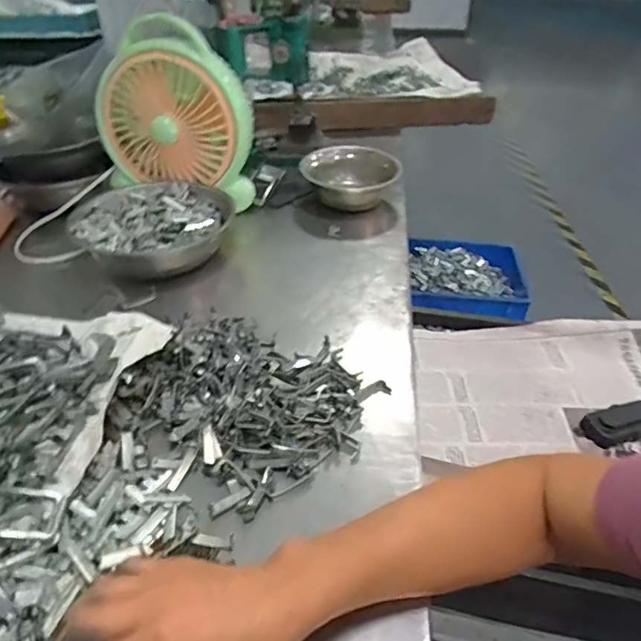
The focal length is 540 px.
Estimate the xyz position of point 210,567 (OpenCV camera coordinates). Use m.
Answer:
(-0.065, 0.146, 0.316)

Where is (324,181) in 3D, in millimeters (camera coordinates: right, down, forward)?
(6, -203, 779)

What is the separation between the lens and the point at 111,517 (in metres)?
0.390

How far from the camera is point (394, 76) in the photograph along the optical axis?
1.147m

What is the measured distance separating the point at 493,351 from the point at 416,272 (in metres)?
0.861

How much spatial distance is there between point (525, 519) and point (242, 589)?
18.6 cm

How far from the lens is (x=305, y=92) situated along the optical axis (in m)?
0.986

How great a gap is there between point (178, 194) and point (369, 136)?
0.501 meters

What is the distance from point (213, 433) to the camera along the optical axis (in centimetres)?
44.4

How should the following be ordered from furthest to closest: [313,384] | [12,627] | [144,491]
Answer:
[313,384] → [144,491] → [12,627]

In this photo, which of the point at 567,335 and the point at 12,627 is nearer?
the point at 12,627

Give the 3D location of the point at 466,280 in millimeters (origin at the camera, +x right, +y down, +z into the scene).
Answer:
(448, -122, 1644)

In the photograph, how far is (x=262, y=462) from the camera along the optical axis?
1.420 feet

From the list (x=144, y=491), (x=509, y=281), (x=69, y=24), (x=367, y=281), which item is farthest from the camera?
(x=509, y=281)

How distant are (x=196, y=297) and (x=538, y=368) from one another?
510 millimetres

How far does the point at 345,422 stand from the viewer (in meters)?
0.461

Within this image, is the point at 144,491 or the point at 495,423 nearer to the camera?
the point at 144,491

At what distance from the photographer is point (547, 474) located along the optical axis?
358 mm

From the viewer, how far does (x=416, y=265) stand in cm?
169.3

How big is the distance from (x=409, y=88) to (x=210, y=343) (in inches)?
32.56

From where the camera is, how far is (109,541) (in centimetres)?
37.2

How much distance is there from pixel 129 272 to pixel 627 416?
669 millimetres

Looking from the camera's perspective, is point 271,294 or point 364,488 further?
point 271,294
